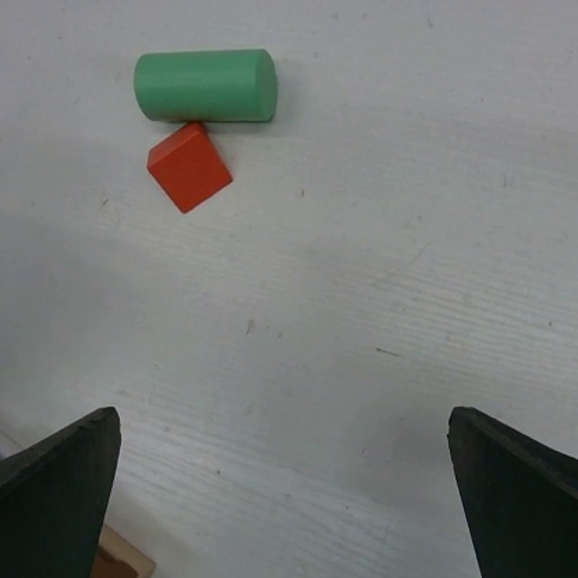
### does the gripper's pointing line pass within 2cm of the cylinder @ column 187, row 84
no

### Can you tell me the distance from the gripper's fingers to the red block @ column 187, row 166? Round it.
14cm

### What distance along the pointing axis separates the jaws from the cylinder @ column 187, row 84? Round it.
15cm

